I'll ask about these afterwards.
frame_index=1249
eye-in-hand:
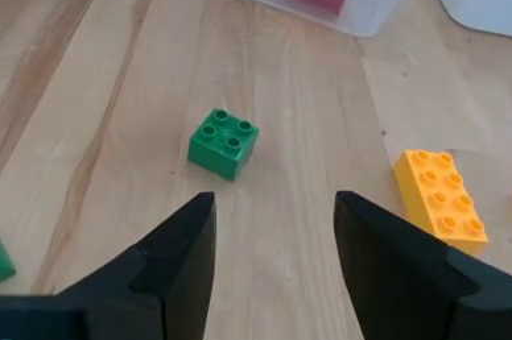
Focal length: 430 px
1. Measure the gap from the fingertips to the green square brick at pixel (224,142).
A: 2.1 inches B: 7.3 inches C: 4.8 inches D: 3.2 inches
C
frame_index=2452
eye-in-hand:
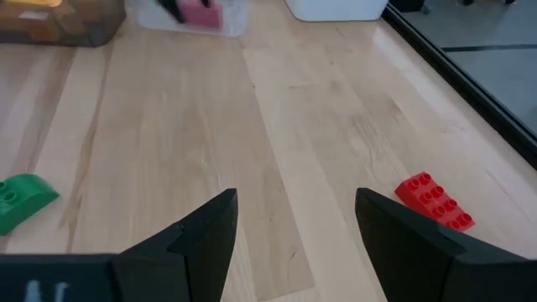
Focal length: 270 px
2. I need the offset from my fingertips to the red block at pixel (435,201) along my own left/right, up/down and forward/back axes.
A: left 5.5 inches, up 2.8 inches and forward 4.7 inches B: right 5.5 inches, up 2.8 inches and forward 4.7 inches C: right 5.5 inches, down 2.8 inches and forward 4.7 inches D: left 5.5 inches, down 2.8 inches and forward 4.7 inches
C
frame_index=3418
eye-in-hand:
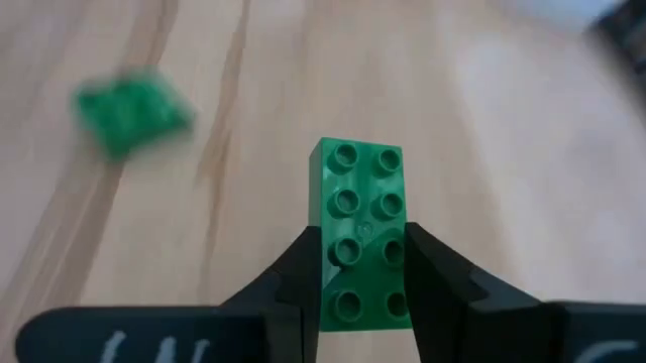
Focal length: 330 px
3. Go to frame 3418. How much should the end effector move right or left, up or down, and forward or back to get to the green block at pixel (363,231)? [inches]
right 0.0 inches, up 0.3 inches and back 0.3 inches
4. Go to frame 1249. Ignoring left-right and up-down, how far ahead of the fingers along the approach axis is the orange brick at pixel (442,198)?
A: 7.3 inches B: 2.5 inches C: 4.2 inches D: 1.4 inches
C
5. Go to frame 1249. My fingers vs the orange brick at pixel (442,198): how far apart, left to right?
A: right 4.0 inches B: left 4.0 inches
A
